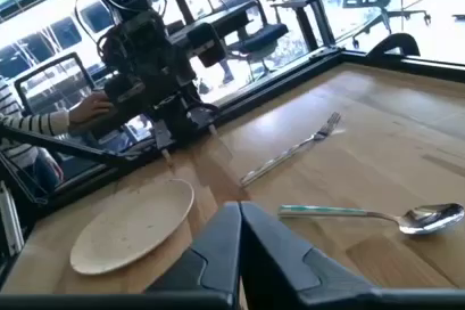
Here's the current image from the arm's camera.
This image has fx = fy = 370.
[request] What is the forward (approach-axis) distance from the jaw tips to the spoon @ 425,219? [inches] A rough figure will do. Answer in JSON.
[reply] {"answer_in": 7}
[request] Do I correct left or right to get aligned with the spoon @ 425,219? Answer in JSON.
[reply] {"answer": "right"}
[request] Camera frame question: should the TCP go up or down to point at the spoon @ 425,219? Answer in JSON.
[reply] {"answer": "down"}
